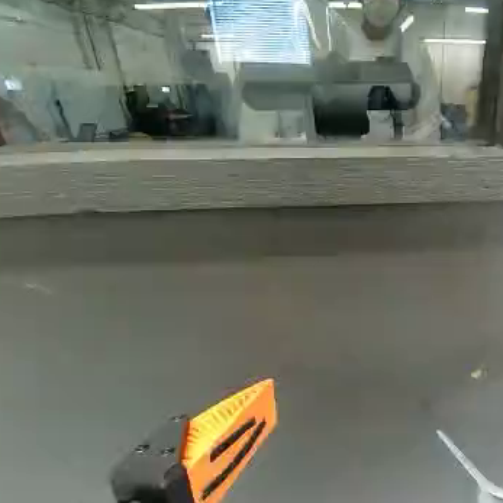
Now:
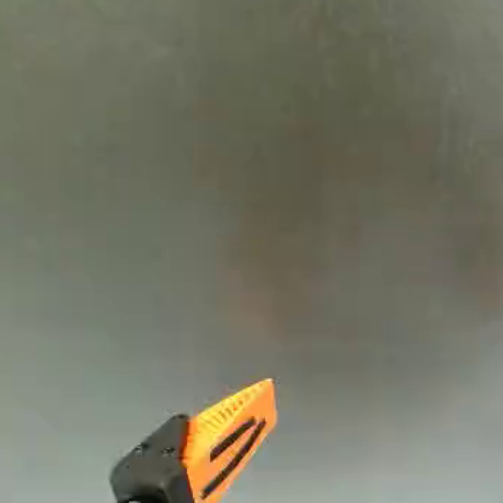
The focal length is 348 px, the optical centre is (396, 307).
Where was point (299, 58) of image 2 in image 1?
[321, 377]
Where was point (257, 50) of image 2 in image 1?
[301, 375]
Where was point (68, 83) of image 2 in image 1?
[204, 390]
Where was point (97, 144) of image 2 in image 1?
hidden
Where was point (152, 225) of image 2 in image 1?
hidden
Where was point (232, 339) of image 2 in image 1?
[264, 501]
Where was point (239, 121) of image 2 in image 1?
[288, 400]
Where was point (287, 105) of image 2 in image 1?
[314, 393]
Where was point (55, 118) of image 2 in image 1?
[193, 402]
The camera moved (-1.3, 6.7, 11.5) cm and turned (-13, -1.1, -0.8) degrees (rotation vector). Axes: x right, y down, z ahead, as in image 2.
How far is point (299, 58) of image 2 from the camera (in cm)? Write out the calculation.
In image 1: (321, 377)
Lens distortion: small
Without the rotation = (321, 377) rotated by (13, 1.1, 0.8) degrees = (329, 296)
Disparity in y = 296 - 58 = 238 px
Pixels from centre = 296 - 307 = -11 px
Depth = (focal length * move down - pixels from centre * move ahead) / disparity = (348 * 6.7 - (-11) * 11.5) / 238 = (2331.6 - (-126.5)) / 238 = 2458.1 / 238 = 10.3 cm
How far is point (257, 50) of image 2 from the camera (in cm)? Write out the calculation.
In image 1: (301, 375)
Lens distortion: small
Without the rotation = (301, 375) rotated by (13, 1.1, 0.8) degrees = (309, 294)
Disparity in y = 294 - 50 = 244 px
Pixels from centre = 294 - 307 = -13 px
Depth = (focal length * move down - pixels from centre * move ahead) / disparity = (348 * 6.7 - (-13) * 11.5) / 244 = (2331.6 - (-149.5)) / 244 = 2481.1 / 244 = 10.2 cm
